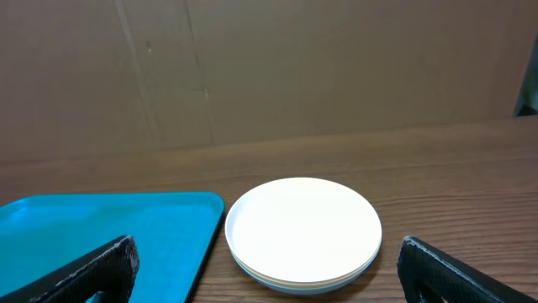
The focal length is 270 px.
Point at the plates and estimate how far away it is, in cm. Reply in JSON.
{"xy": [303, 231], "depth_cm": 34.0}
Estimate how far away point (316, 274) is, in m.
0.282
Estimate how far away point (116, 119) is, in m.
0.657
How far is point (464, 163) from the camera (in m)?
0.443
